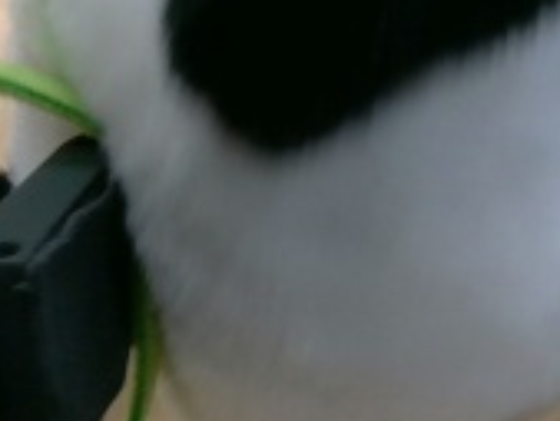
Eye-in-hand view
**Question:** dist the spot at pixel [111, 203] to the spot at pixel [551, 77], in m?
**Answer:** 0.05 metres.

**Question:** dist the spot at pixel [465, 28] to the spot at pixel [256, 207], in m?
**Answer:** 0.03 metres.

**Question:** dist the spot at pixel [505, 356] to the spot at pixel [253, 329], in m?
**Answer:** 0.03 metres.

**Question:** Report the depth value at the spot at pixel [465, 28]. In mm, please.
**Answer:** 66 millimetres.

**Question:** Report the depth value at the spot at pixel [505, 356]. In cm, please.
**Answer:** 8 centimetres.

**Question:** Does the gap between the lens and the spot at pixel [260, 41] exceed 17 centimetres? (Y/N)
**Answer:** N.

